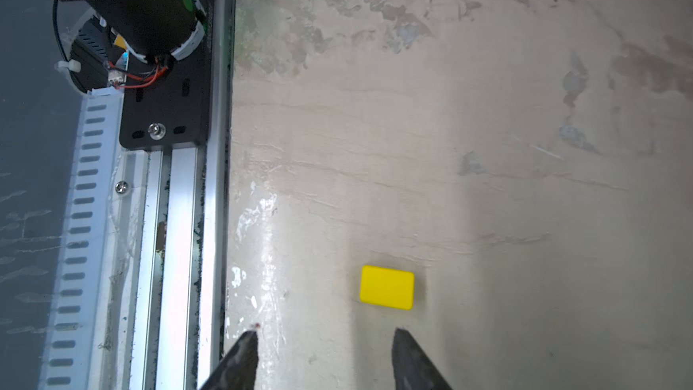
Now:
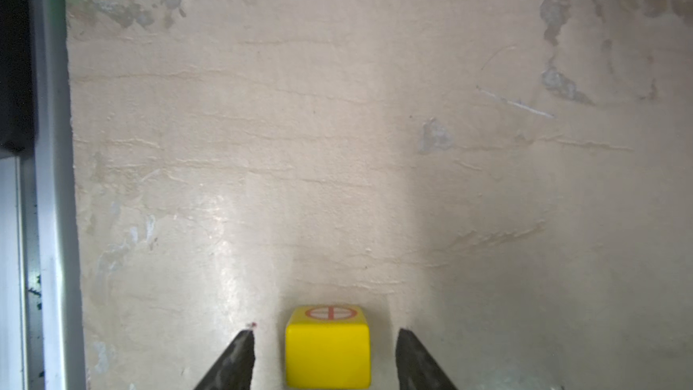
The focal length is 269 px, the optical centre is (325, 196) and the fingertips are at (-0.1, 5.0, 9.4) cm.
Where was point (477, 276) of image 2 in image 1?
[493, 264]
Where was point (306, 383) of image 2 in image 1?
[371, 300]
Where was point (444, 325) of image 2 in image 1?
[465, 295]
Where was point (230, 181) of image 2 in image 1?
[326, 177]
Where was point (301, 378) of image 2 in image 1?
[368, 298]
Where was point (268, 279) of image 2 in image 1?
[345, 244]
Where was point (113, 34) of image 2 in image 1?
[261, 77]
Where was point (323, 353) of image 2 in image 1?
[383, 284]
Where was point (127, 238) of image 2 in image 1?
[258, 206]
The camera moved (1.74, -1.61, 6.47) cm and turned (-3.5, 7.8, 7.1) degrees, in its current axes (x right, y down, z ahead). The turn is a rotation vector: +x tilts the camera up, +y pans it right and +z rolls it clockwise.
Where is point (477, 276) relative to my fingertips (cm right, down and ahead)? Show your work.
Same point in image 1: (493, 264)
Lens distortion: small
With the camera's turn undone = (493, 264) rotated by (3.5, -7.8, -7.1) degrees = (450, 225)
Parallax in y = 225 - 276 = -51 px
Pixels from centre = 225 - 196 = 29 px
Depth = (focal length × move down - pixels from centre × move ahead) / parallax = (269 × (-1.61) - 29 × 6.47) / (-51) = (-433.09 - 187.63) / (-51) = -620.72 / (-51) = 12.2 cm
Right of the camera ≈ 6.9 cm
Down from the camera ≈ 3.4 cm
From the fingertips = (right, down, depth) - fingertips = (6.9, 3.4, 12.2) - (-0.1, 5.0, 9.4) = (7.0, -1.6, 2.8) cm
Between the fingers? no
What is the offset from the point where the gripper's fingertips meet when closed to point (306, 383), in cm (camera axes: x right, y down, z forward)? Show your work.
Same point in image 1: (371, 300)
Lens distortion: small
With the camera's turn undone = (371, 300) rotated by (3.5, -7.8, -7.1) degrees = (344, 276)
Parallax in y = 276 - 383 = -107 px
Pixels from centre = 276 - 196 = 80 px
Depth = (focal length × move down - pixels from centre × move ahead) / parallax = (269 × (-1.61) - 80 × 6.47) / (-107) = (-433.09 - 517.6) / (-107) = -950.69 / (-107) = 8.9 cm
Right of the camera ≈ -0.6 cm
Down from the camera ≈ 5.8 cm
From the fingertips = (right, down, depth) - fingertips = (-0.6, 5.8, 8.9) - (-0.1, 5.0, 9.4) = (-0.5, 0.8, -0.5) cm
Between the fingers? yes
